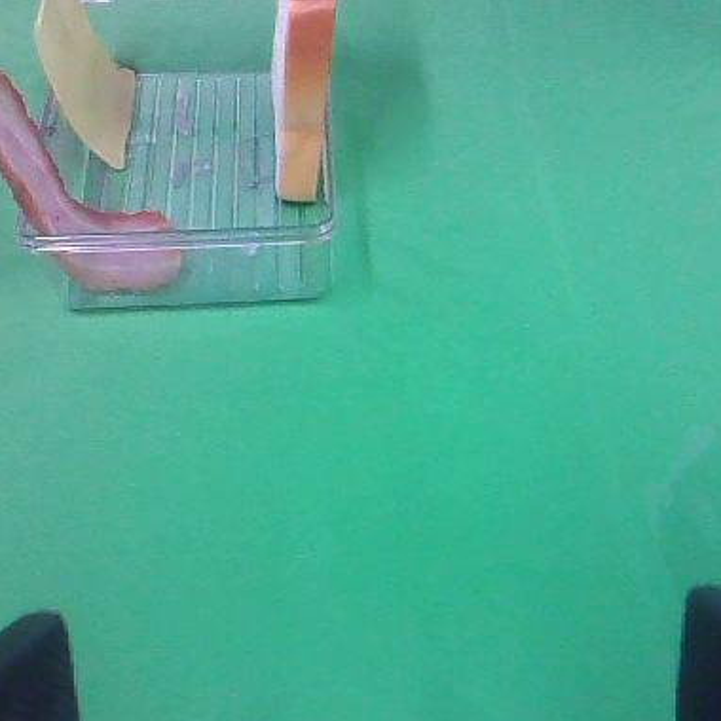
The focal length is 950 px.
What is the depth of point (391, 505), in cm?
38.0
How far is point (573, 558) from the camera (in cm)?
36.7
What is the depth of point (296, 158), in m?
0.45
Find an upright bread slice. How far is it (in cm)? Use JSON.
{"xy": [302, 95], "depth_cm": 41.8}
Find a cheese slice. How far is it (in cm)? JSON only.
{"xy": [82, 84], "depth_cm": 46.9}
